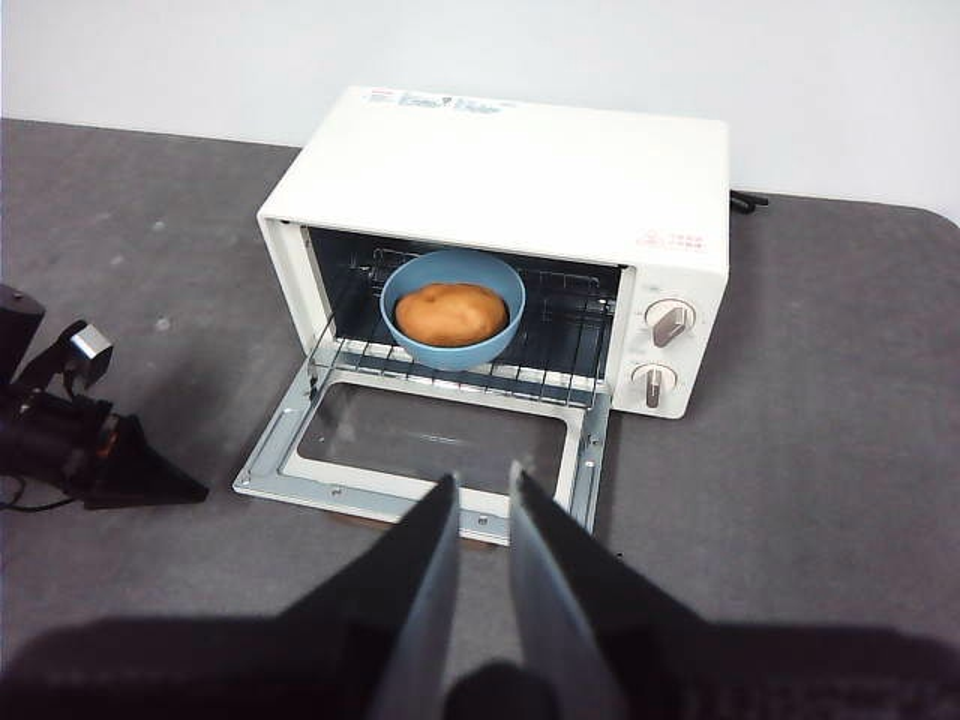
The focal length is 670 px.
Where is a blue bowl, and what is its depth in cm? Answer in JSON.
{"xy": [444, 266], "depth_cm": 58.7}
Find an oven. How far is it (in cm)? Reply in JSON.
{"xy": [405, 176], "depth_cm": 54.9}
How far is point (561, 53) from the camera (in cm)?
77.8
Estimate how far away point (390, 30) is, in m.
0.792
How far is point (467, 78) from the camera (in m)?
0.821
